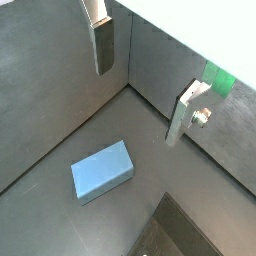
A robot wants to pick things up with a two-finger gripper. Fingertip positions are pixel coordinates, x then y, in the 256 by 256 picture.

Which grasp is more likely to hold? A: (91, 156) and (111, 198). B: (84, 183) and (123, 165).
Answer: A

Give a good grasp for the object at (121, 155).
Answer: [[80, 158], [93, 214]]

